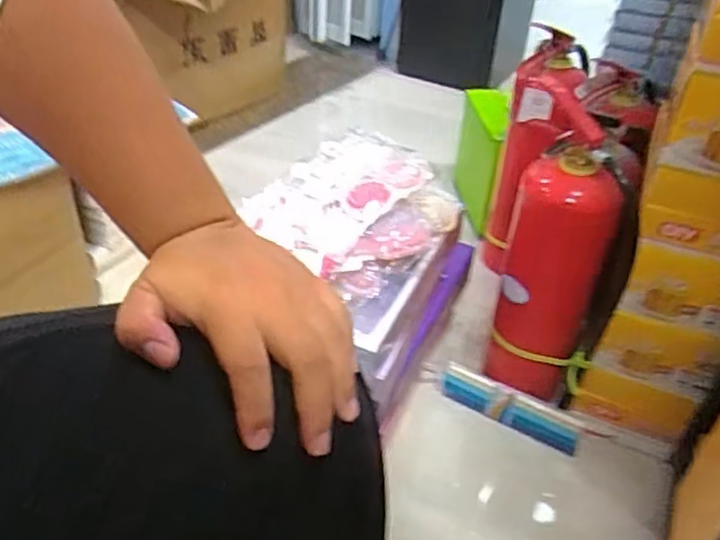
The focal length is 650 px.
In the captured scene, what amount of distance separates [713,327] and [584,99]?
1.271 feet

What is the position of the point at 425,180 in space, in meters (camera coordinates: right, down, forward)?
(0.082, -0.113, 0.819)

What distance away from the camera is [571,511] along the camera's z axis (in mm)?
888

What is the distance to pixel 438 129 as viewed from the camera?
71.88 inches

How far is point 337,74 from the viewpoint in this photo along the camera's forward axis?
2.026m

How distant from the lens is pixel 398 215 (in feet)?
2.526

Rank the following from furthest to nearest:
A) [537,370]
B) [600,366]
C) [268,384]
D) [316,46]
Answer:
[316,46], [537,370], [600,366], [268,384]

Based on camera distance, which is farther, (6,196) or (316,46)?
(316,46)

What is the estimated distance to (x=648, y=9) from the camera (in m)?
0.988

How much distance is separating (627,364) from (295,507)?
66.2 cm

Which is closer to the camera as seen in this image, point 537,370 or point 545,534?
point 545,534

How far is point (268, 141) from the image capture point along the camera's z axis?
1760 mm

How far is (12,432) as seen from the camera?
1.243 ft

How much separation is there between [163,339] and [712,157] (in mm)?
635

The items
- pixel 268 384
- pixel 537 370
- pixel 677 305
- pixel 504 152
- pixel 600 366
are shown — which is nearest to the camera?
pixel 268 384

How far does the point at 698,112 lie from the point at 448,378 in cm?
51.8

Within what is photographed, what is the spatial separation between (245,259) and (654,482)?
2.549 feet

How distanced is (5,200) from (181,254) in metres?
0.612

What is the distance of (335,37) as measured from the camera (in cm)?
220.2

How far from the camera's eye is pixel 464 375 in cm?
101.1

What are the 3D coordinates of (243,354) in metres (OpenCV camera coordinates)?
(-0.063, 0.045, 0.348)

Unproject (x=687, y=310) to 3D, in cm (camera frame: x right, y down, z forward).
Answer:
(41.8, 5.1, 82.9)
